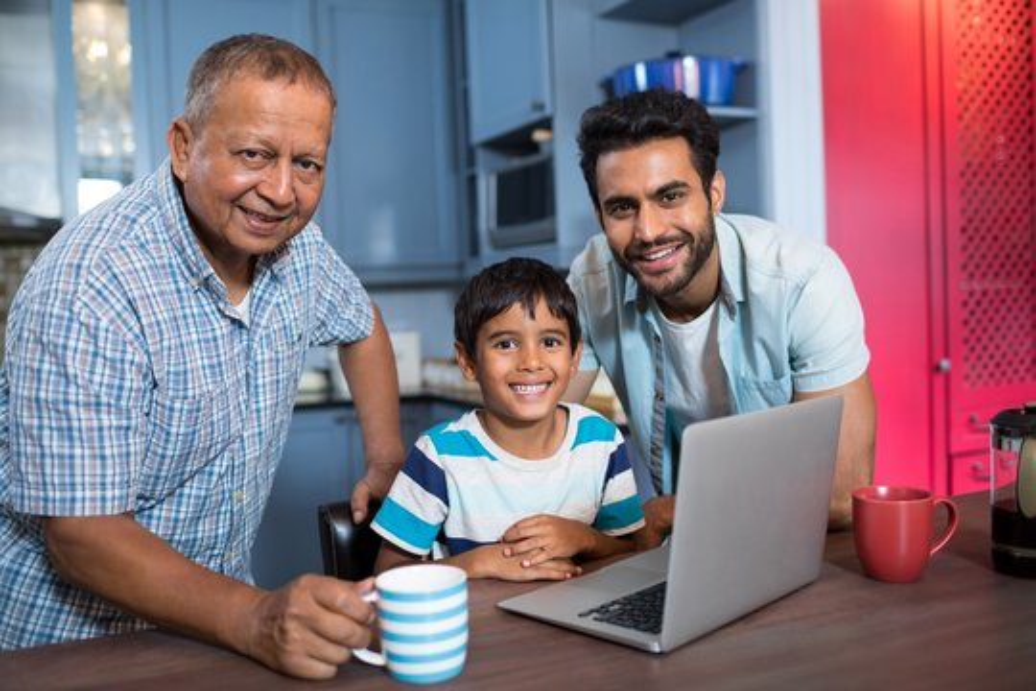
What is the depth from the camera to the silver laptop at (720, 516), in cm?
101.5
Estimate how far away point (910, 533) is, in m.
1.14
